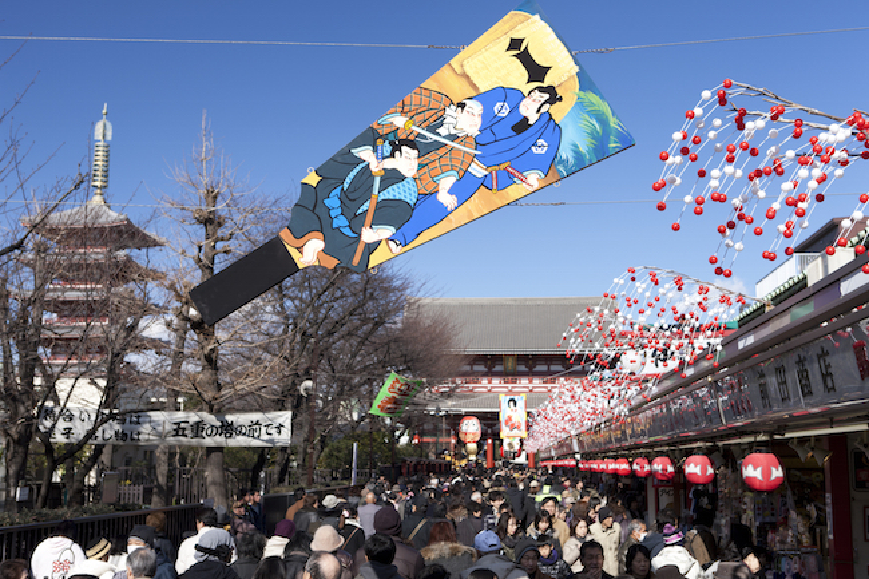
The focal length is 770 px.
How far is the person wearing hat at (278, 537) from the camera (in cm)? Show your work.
Edge pixels: (283, 519), (263, 559)
Actual size ≈ 40.9 cm
Apparent size = √((283 - 263)² + (559 - 519)²) = 45 px
Distance from the camera = focal length · actual size / apparent size = 770 · 40.9 / 45 = 699.8 cm
